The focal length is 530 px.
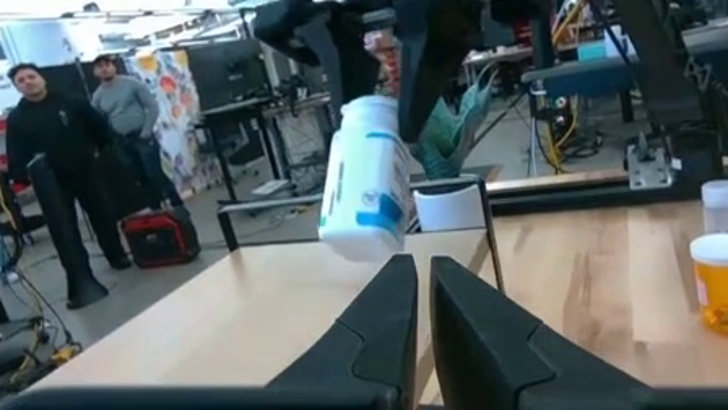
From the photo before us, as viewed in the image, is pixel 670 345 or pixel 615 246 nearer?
pixel 670 345

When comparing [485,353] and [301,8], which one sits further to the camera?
[301,8]

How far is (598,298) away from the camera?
1.325 ft

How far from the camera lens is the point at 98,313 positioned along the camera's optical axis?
8.624 feet

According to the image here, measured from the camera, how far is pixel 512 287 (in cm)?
44.6

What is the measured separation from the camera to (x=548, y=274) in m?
0.452

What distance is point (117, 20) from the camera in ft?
13.927

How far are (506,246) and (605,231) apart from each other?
93 mm

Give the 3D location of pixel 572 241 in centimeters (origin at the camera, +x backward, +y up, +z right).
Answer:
(-49.3, -3.4, 19.7)

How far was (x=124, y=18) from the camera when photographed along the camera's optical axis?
4273mm

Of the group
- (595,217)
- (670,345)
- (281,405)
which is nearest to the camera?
(281,405)

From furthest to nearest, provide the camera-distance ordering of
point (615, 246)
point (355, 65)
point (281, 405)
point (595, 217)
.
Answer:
point (595, 217)
point (615, 246)
point (355, 65)
point (281, 405)

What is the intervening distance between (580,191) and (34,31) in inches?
180.12

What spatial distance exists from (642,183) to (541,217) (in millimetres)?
122

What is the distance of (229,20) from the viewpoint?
178.49 inches

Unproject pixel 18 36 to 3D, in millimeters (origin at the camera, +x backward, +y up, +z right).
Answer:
(-3949, 1271, -2609)

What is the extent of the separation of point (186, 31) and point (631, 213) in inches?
181.90

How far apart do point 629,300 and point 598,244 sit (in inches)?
3.59

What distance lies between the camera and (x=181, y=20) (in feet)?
14.646

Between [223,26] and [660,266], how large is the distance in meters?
4.656

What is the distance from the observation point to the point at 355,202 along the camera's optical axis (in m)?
0.244

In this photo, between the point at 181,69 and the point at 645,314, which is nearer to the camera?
the point at 645,314

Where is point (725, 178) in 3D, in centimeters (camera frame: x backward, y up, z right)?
(-53.5, 2.8, 37.7)
